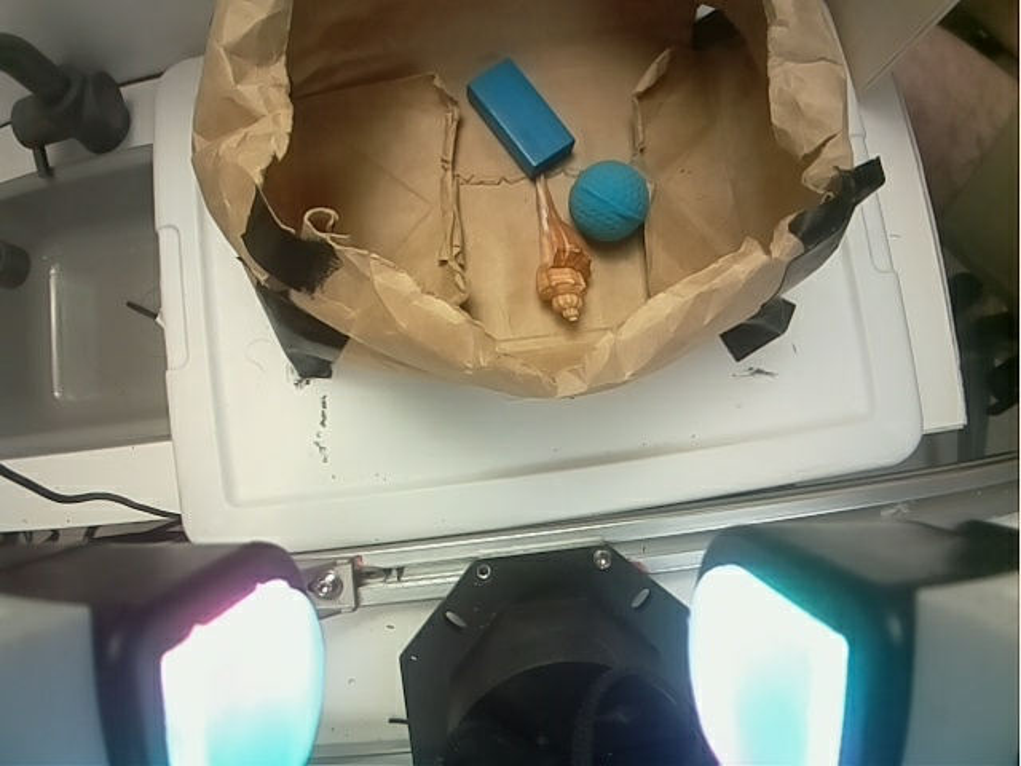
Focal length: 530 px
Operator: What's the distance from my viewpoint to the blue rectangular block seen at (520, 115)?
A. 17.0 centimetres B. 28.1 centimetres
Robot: B.
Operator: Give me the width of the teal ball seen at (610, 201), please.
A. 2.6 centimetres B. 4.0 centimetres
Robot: B.
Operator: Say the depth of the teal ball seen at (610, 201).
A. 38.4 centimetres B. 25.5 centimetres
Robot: B.
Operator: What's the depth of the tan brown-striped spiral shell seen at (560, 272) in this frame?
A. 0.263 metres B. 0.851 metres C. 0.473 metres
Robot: A.
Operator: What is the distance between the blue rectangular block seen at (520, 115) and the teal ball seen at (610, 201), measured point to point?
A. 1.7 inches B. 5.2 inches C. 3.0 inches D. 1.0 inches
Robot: C.
